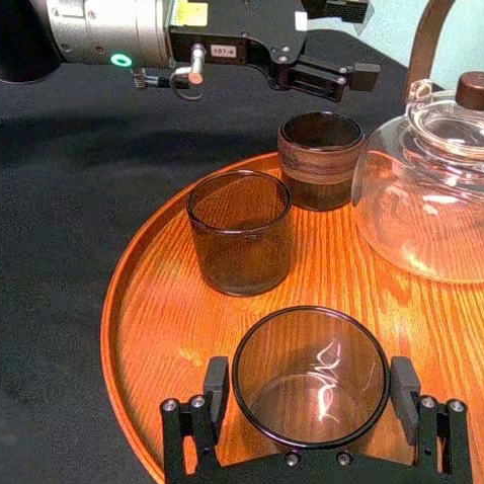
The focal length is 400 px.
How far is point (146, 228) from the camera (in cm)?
30.4
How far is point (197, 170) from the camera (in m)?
0.392
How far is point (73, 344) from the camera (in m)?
0.246
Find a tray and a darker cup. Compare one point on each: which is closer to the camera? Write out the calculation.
Tray: at (476, 335), depth ≈ 24.7 cm
Darker cup: at (321, 161), depth ≈ 30.5 cm
Compare the depths: 24.7 < 30.5
Closer: tray
